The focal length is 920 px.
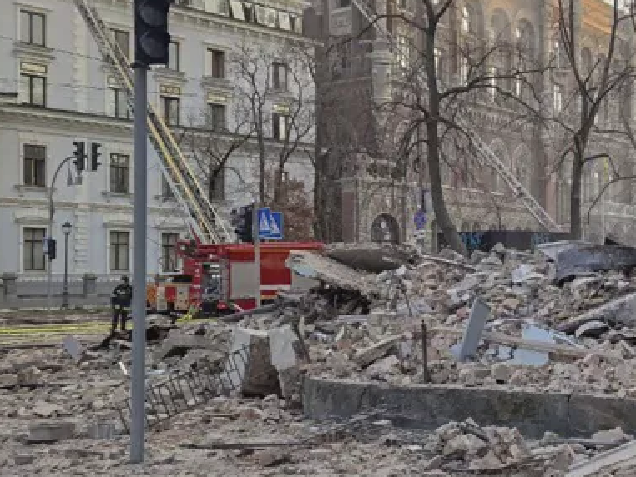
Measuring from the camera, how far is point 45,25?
46.5 meters

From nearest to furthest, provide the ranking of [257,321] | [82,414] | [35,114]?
[82,414], [257,321], [35,114]

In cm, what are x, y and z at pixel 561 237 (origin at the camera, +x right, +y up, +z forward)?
(923, 4, 3422)

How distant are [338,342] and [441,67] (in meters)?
42.9

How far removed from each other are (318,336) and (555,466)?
6.74 meters

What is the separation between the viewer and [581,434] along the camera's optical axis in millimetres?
7510

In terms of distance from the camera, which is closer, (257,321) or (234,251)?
(257,321)

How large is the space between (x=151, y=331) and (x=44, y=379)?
12.8 feet

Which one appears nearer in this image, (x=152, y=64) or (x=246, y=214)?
(x=152, y=64)

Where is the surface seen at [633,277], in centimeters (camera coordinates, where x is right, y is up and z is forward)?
(444, -55, 1265)

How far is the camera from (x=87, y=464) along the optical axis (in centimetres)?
792

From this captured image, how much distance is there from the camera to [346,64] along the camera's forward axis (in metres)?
54.0

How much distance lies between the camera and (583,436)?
7.48m

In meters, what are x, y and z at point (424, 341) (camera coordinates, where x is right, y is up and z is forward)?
(1.05, -1.00, 8.90)

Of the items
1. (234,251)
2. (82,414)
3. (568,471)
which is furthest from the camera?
(234,251)

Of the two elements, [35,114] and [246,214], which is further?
[35,114]

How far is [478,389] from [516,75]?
61.9ft

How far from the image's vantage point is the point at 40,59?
46.0 metres

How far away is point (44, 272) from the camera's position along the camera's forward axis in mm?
44977

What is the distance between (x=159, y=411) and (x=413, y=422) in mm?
3275

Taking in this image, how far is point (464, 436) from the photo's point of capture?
7.17 metres

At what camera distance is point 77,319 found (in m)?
32.4

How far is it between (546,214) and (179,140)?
76.2 ft
